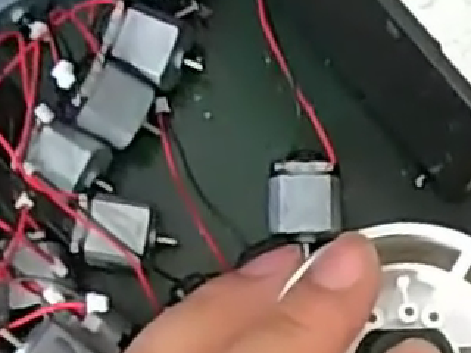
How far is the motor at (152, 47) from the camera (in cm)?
26.5
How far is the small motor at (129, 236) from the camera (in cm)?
26.0
